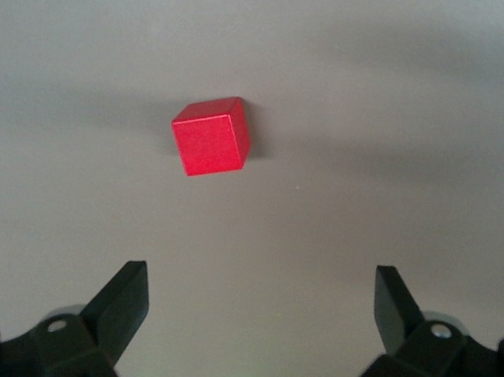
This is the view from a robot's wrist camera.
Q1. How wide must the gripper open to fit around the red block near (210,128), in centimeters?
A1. 6.2 centimeters wide.

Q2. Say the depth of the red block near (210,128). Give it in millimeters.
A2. Its depth is about 306 millimeters.

